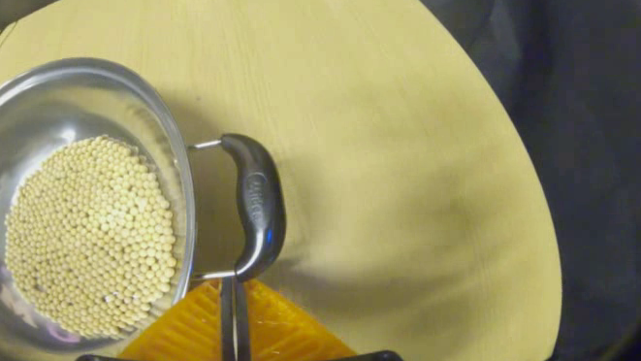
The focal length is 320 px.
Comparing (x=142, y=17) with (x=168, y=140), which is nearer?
(x=168, y=140)

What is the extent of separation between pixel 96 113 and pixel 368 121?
9.04 inches

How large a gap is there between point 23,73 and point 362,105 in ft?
0.983

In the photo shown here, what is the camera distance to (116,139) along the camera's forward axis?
0.221 metres

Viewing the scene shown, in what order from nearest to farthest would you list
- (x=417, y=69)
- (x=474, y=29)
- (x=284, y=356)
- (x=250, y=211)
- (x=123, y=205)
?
(x=284, y=356) → (x=250, y=211) → (x=123, y=205) → (x=417, y=69) → (x=474, y=29)

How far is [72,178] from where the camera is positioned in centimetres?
20.8

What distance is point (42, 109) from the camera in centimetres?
18.2

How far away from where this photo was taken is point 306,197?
230 mm

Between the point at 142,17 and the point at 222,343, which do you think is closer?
the point at 222,343

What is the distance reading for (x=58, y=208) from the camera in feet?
0.652

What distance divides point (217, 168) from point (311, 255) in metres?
0.104

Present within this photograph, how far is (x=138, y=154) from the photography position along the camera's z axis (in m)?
0.220

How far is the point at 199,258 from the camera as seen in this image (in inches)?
8.02

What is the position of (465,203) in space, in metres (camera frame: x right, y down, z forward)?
(0.122, 0.023, 0.239)

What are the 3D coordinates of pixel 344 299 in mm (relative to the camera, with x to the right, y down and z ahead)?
(22, 94, 206)

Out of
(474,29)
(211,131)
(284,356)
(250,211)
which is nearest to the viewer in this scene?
(284,356)

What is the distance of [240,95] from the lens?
0.846 feet

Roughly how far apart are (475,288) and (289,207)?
0.170 m

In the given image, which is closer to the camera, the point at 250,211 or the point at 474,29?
the point at 250,211

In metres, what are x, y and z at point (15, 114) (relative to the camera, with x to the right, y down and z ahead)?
(-0.264, -0.061, 0.169)

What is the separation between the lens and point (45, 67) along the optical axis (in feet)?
0.523

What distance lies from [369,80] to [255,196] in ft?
0.621

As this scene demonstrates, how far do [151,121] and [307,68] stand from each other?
0.157 m
